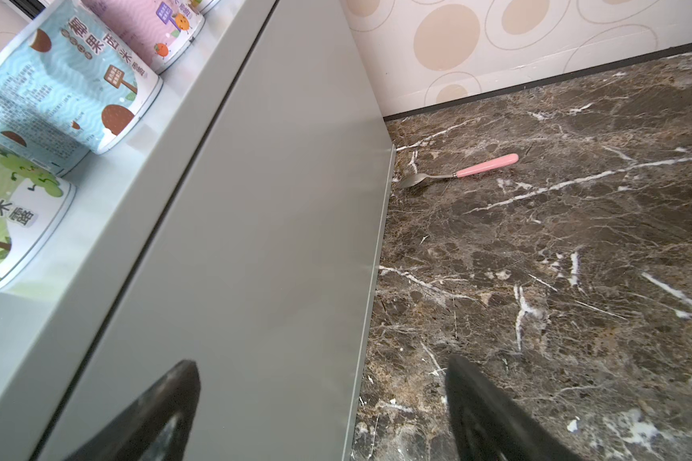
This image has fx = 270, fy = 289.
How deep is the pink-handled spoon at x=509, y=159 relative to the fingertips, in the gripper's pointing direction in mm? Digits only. 326
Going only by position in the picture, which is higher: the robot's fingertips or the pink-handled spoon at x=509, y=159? the pink-handled spoon at x=509, y=159
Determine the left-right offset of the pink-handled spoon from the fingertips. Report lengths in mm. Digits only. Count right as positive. +282
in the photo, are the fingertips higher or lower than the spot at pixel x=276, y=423 higher
